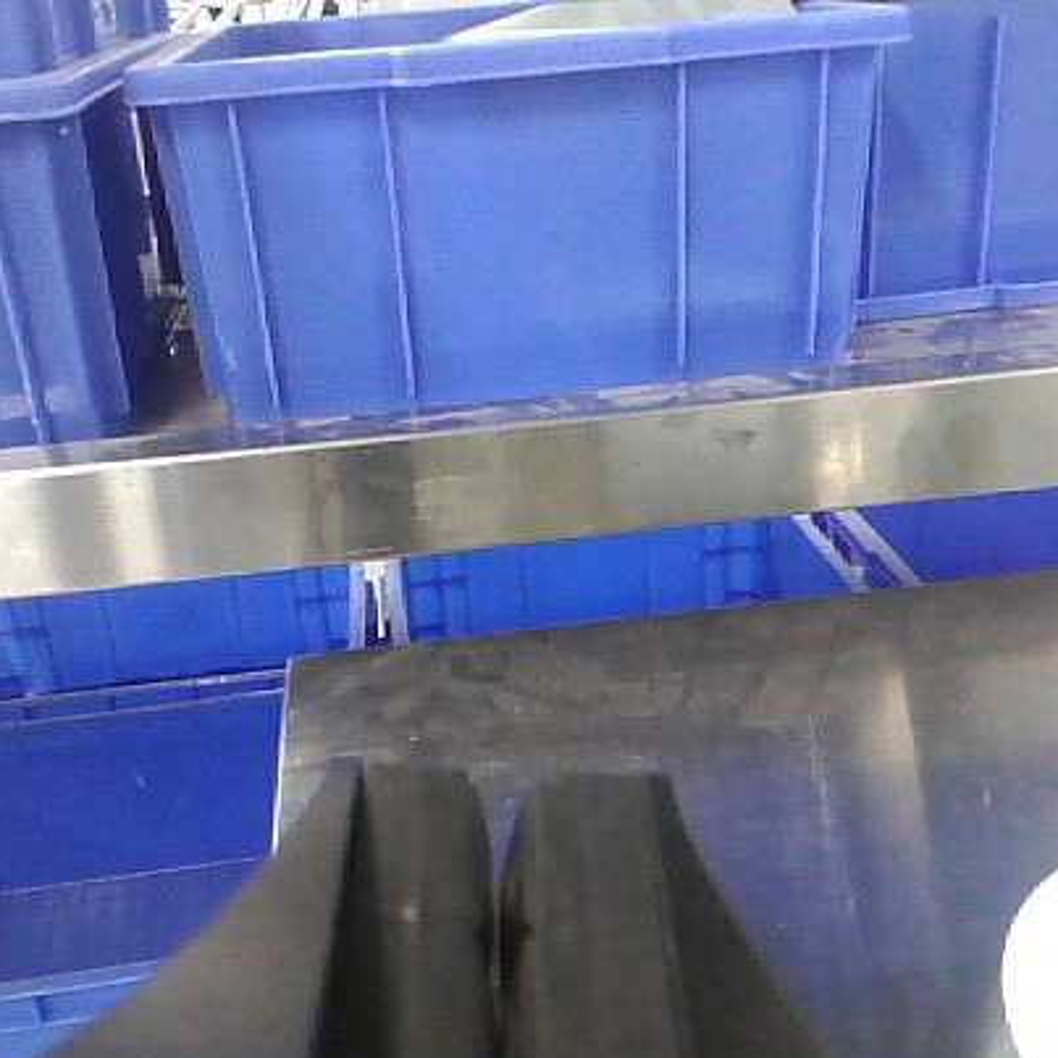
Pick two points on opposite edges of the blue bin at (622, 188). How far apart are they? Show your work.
True span ≈ 32.6 cm
Edge pixels: (177, 232), (864, 165)
Span in pixels = √((864 − 177)² + (232 − 165)²) = 690 px
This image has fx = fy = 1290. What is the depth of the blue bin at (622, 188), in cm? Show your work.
Depth = focal length × true span / span in pixels = 1290 × 32.6 / 690 = 60.9 cm
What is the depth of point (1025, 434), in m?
0.596
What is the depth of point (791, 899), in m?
0.436
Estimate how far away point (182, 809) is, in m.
1.157
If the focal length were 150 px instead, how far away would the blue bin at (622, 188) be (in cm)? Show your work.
Depth = focal length × true span / span in pixels = 150 × 32.6 / 690 = 7.1 cm
